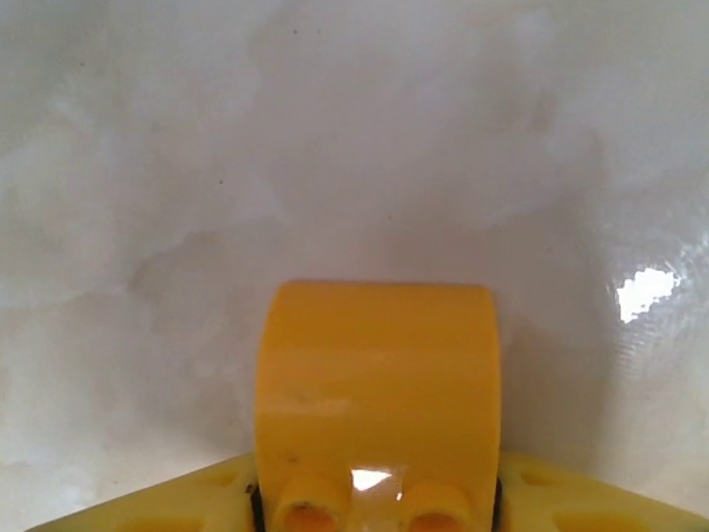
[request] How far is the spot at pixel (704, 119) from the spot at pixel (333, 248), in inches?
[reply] About 2.0 in apart.
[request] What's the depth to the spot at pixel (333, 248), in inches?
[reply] The camera is 3.2 in from the spot at pixel (333, 248).
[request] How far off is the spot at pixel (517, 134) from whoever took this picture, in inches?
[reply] 2.8 in.
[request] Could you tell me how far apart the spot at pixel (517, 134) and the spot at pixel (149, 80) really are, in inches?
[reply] About 2.0 in.
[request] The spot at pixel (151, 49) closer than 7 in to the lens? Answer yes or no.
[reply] Yes.
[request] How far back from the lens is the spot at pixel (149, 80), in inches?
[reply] 3.0 in.
